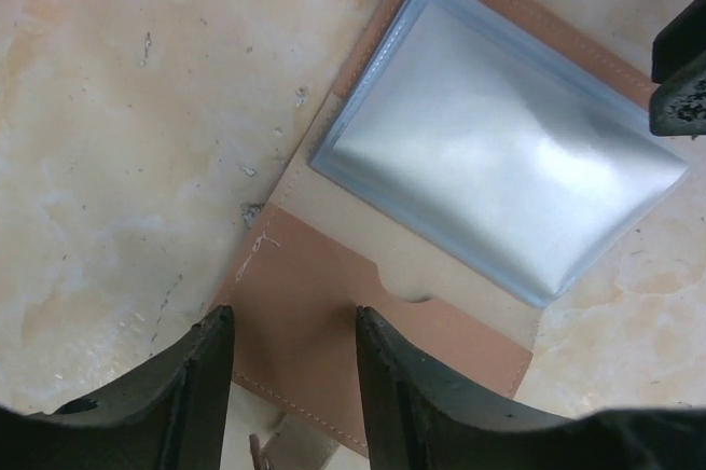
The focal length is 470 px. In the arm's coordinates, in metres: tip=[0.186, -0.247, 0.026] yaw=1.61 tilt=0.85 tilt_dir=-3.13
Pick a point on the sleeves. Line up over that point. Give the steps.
Sleeves: at (498, 140)
Where the gripper would land: (293, 314)
Offset right in the image ≈ 0.063 m
Offset up in the image ≈ 0.057 m
Image right, in the arm's axes = (cos(yaw), sin(yaw)) = (cos(1.61), sin(1.61)) = (-0.039, 0.999)
Image up, in the arm's axes = (-sin(yaw), cos(yaw)) = (-0.999, -0.039)
Move = offset right × image right + offset up × image up = 0.063 × (-0.039, 0.999) + 0.057 × (-0.999, -0.039) = (-0.059, 0.061) m
Target = tip + move = (0.186, -0.247) + (-0.059, 0.061) = (0.127, -0.186) m
Distance to move = √((-0.059)² + 0.061²) = 0.085 m
Already lined up (within 0.02 m)? 0.085 ≥ 0.02, so no
